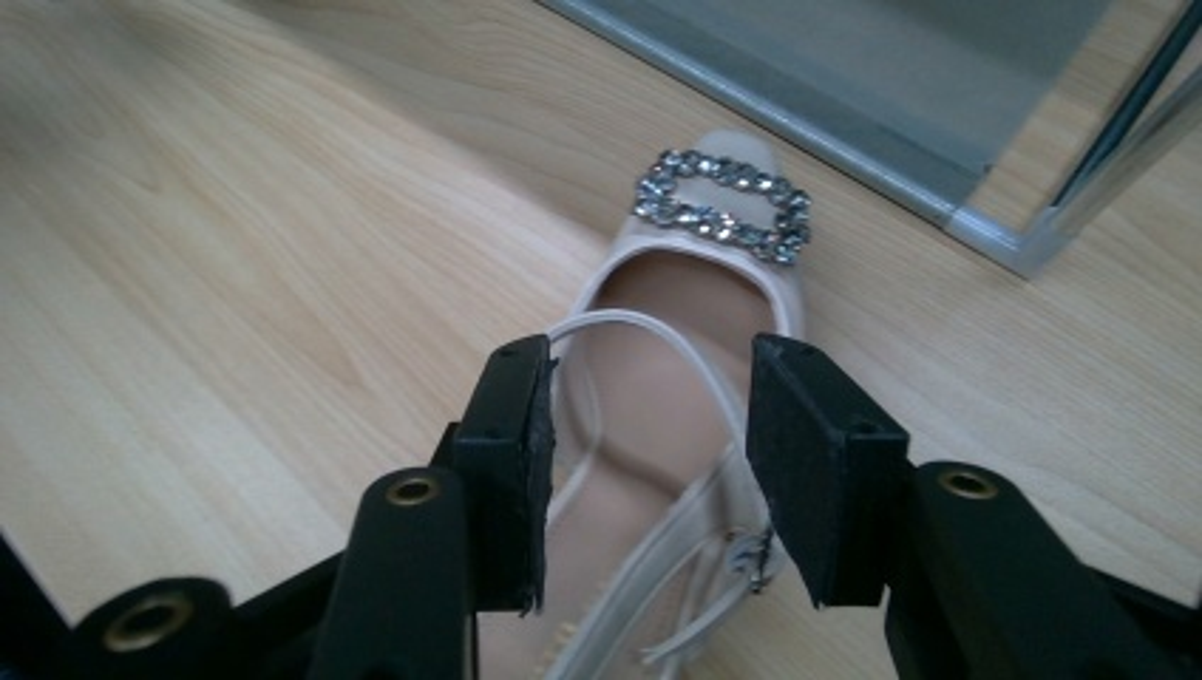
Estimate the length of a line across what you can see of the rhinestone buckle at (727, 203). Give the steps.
True span: about 5.6 cm
Edges: (642, 175), (809, 230)
Span in the image = sqrt((809 - 642)^2 + (230 - 175)^2) = 176 px
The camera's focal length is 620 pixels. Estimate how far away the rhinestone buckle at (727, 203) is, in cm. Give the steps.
Distance = focal length * true span / span in the image = 620 * 5.6 / 176 = 19.7 cm
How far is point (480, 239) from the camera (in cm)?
25.0
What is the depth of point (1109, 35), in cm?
25.9
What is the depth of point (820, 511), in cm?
7.6
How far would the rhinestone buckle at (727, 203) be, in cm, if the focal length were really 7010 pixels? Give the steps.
Distance = focal length * true span / span in the image = 7010 * 5.6 / 176 = 223.0 cm
